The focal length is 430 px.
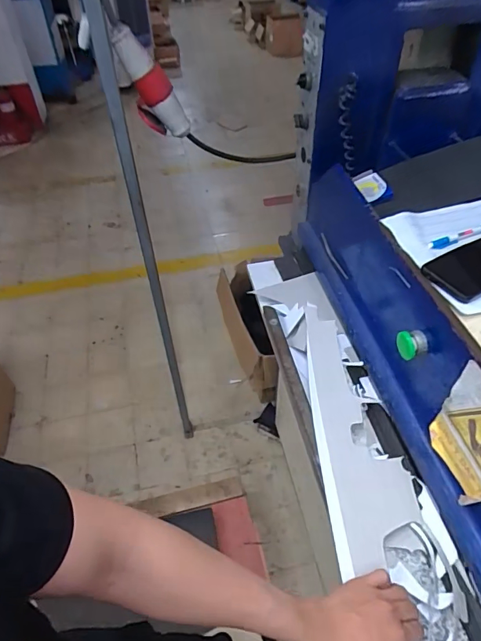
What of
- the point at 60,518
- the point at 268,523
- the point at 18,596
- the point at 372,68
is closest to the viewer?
the point at 18,596

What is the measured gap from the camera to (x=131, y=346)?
2.132 m

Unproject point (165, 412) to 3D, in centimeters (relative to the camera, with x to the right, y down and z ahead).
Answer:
(-33.7, 41.5, 193.8)

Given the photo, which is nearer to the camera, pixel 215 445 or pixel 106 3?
pixel 106 3

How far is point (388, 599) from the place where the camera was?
500 mm

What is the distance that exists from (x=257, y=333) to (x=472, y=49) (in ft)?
4.542

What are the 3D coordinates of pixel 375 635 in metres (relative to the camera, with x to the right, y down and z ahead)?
(0.147, 0.342, 0.468)

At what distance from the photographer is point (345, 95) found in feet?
2.665

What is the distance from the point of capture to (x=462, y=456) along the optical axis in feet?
1.790

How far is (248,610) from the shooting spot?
43.0 cm

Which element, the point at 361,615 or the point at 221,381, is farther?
the point at 221,381

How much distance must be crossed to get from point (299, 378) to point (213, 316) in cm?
141.9

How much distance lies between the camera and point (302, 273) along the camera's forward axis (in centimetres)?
98.6

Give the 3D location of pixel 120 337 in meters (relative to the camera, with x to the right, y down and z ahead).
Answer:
(-0.596, 0.085, 2.150)

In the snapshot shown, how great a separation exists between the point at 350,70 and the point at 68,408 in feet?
5.705

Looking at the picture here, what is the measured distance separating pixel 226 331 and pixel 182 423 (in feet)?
1.654

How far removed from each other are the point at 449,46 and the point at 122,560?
1060 mm

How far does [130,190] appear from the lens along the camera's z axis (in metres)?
1.030

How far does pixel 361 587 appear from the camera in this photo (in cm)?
51.3

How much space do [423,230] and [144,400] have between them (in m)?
1.588

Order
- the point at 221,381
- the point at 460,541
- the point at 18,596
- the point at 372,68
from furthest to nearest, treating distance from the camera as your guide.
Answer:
the point at 221,381, the point at 372,68, the point at 460,541, the point at 18,596

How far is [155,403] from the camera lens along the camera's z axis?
196.5cm

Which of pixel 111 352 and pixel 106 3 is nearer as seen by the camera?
pixel 106 3
